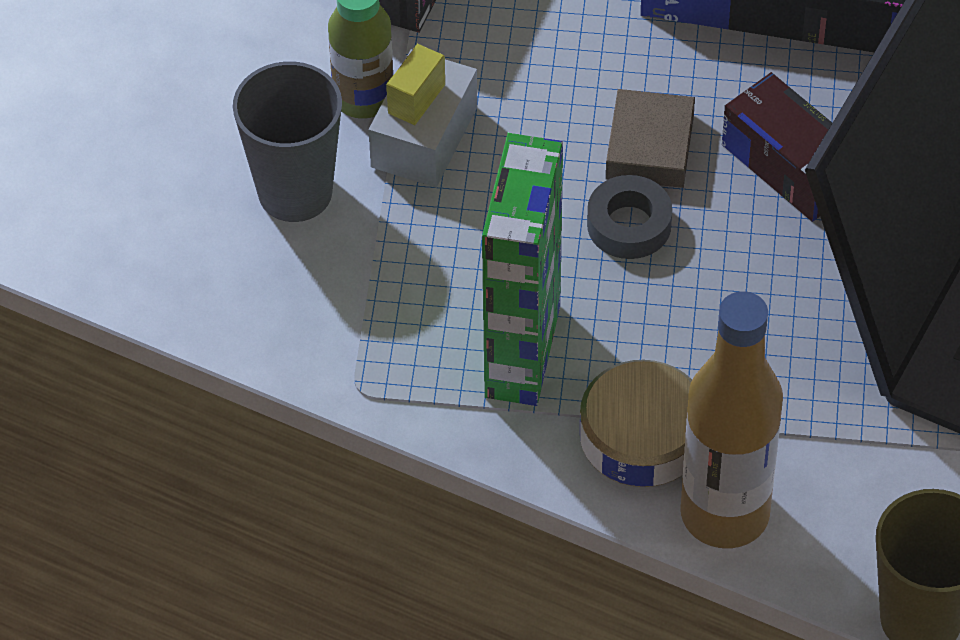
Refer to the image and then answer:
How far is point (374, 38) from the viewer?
95.03 inches

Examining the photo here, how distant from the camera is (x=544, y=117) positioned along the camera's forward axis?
97.42 inches

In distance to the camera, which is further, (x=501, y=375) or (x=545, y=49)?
(x=545, y=49)

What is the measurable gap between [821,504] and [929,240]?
0.198 metres

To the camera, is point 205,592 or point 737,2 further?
point 205,592

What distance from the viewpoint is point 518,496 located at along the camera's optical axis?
229.2cm

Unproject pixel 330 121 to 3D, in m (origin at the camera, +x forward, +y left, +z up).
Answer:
(2.395, 0.105, 0.139)

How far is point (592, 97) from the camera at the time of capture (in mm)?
2485

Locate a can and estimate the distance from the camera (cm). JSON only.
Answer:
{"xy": [636, 422], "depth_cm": 228.0}

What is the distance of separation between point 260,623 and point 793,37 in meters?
0.758

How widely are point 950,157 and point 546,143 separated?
29.9cm

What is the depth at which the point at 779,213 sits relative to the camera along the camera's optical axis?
95.37 inches

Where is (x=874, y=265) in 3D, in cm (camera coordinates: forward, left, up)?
(226.2, -26.1, 3.6)

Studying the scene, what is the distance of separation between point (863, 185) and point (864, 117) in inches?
1.82

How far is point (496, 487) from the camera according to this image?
90.41 inches

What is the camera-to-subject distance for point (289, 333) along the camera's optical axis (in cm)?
237.1

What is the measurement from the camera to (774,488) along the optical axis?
7.525 ft

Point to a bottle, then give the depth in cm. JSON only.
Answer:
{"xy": [732, 431], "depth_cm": 215.3}

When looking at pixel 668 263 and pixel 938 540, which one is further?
pixel 668 263
